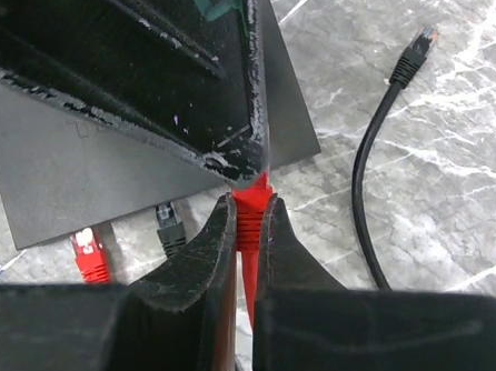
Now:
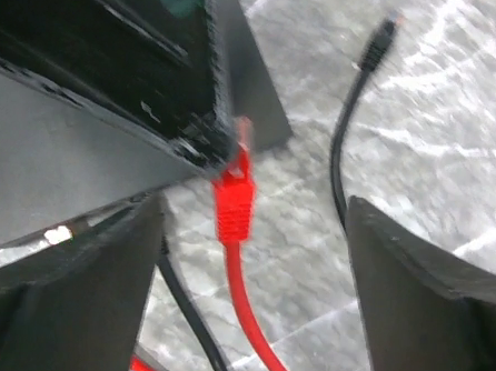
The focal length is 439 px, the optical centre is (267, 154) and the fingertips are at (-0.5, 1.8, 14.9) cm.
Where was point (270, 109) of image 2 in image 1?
[299, 122]
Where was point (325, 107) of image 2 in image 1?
[353, 122]
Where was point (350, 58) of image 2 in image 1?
[382, 73]
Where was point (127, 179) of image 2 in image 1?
[154, 187]
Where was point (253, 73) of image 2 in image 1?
[283, 85]
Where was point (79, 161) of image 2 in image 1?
[106, 167]
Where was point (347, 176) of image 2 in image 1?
[371, 193]
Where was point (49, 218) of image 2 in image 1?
[75, 222]
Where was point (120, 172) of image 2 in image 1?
[147, 180]
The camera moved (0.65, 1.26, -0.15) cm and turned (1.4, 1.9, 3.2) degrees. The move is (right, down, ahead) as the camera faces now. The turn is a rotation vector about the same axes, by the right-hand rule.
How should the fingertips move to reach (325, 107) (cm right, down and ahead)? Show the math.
Match in image 1: (353, 122)
Lens distortion: small
Corrected for the turn = (353, 122) rotated by (-1.4, -1.9, -3.2) degrees = (336, 129)
Disparity in y = 129 - 107 = 22 px
Pixels from centre = 129 - 154 = -25 px
Depth = (focal length * move down - pixels from centre * move ahead) / disparity = (439 * 1.26 - (-25) * (-0.15)) / 22 = (553.14 - 3.75) / 22 = 549.39 / 22 = 25.0 cm
Right of the camera = (x - centre x) * depth / focal length = (325 - 267) * 25.0 / 439 = 3.3 cm
Down from the camera = (y - centre y) * depth / focal length = (107 - 154) * 25.0 / 439 = -2.7 cm
Offset = (right, down, depth) - fingertips = (3.3, -2.7, 25.0) - (-0.5, 1.8, 14.9) = (3.8, -4.5, 10.1) cm
If I closed now, would that point be between the fingertips? no
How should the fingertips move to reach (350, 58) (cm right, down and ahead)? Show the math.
Match in image 1: (382, 73)
Lens distortion: small
Corrected for the turn = (382, 73) rotated by (-1.4, -1.9, -3.2) degrees = (362, 79)
Disparity in y = 79 - 58 = 21 px
Pixels from centre = 79 - 154 = -75 px
Depth = (focal length * move down - pixels from centre * move ahead) / disparity = (439 * 1.26 - (-75) * (-0.15)) / 21 = (553.14 - 11.25) / 21 = 541.89 / 21 = 25.8 cm
Right of the camera = (x - centre x) * depth / focal length = (350 - 267) * 25.8 / 439 = 4.9 cm
Down from the camera = (y - centre y) * depth / focal length = (58 - 154) * 25.8 / 439 = -5.6 cm
Offset = (right, down, depth) - fingertips = (4.9, -5.6, 25.8) - (-0.5, 1.8, 14.9) = (5.4, -7.4, 10.9) cm
If I closed now, would that point be between the fingertips? no
